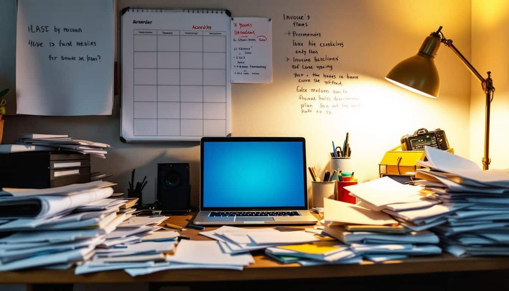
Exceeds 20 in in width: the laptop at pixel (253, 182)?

No

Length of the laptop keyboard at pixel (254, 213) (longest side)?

Roughly 10.6 in

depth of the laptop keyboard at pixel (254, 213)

Roughly 45.4 in

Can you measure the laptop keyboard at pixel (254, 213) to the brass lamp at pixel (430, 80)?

Roughly 26.4 in

